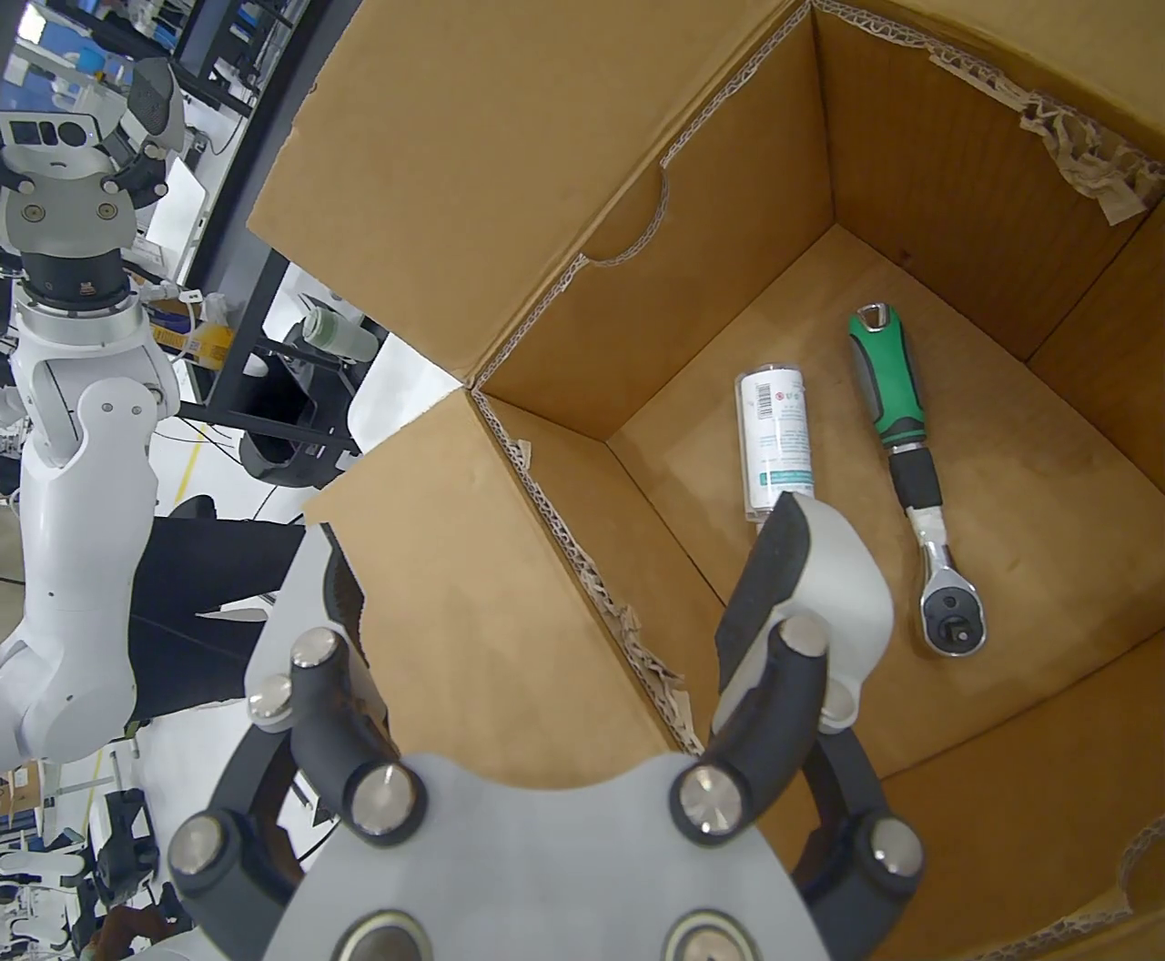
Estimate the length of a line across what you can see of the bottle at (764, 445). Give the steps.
Real span: about 4.1 cm
Edges: (740, 447), (809, 442)
Span in the image = sqrt((809 - 740)^2 + (447 - 442)^2) = 69 px
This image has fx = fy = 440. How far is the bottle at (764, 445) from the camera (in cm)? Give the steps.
Distance = focal length * real span / span in the image = 440 * 4.1 / 69 = 26.1 cm
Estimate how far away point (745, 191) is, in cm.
23.8
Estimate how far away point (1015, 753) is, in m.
0.198
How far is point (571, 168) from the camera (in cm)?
20.0
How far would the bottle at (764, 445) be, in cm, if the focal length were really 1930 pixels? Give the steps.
Distance = focal length * real span / span in the image = 1930 * 4.1 / 69 = 114.7 cm
